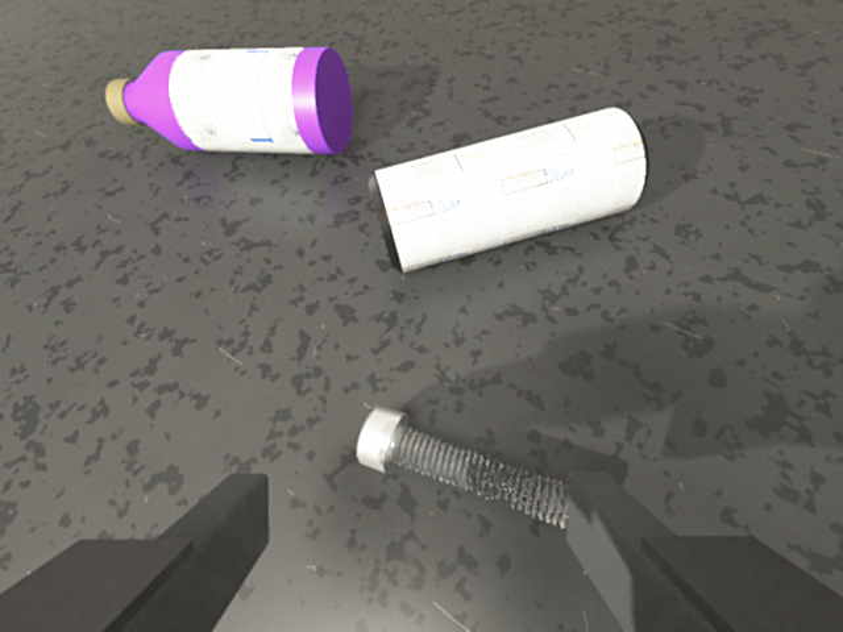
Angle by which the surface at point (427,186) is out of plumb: 71 deg
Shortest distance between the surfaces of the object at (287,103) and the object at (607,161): 6cm
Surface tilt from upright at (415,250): 8 deg
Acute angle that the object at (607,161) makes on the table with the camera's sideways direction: 15 deg
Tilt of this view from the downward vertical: 33 deg
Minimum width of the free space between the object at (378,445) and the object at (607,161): 7cm
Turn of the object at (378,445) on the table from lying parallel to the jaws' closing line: 22 deg
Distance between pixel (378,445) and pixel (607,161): 17cm
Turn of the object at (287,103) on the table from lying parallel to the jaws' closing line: 11 deg
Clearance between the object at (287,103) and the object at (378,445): 18cm
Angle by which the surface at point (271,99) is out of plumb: 36 deg
